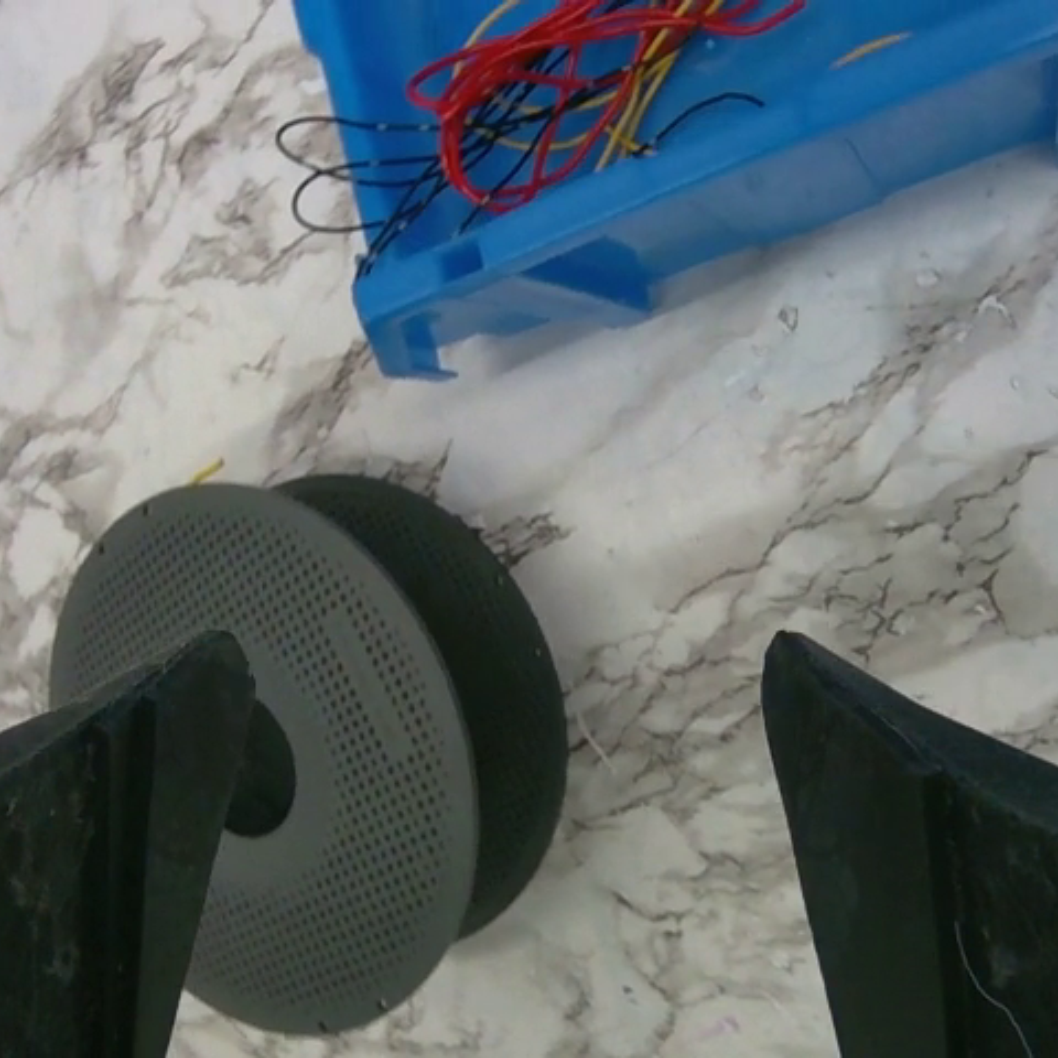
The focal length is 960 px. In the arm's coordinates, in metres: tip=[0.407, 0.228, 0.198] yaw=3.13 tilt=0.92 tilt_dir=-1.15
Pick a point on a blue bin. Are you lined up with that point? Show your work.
Blue bin: pixel (922, 100)
Spot straight below the gripper: (792, 561)
Offset right in the picture ≈ 0.052 m
Offset up in the picture ≈ 0.098 m
Picture right, in the arm's axes = (cos(yaw), sin(yaw)) = (cos(3.13), sin(3.13)) = (-1.000, 0.012)
Picture up, in the arm's axes = (-sin(yaw), cos(yaw)) = (-0.012, -1.000)
Move = offset right × picture right + offset up × picture up = 0.052 × (-1.000, 0.012) + 0.098 × (-0.012, -1.000) = (-0.053, -0.097) m
Goal = tip + move = (0.407, 0.228) + (-0.053, -0.097) = (0.354, 0.131) m
Length of the move = √((-0.053)² + (-0.097)²) = 0.111 m
Lined up (within 0.02 m)? 0.111 ≥ 0.02, so no
